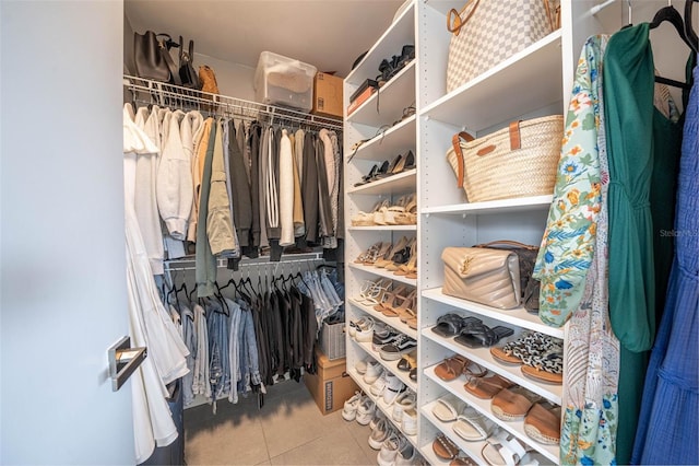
- Does the cardboard box seen at (330, 384) measure wider than 26 centimetres across?
- Yes.
- I'm curious how long the pair of sandals seen at (470, 330) is.
- About 31.1 centimetres.
- Need depth of the pair of sandals seen at (470, 330) from the camera.
- About 106.8 centimetres.
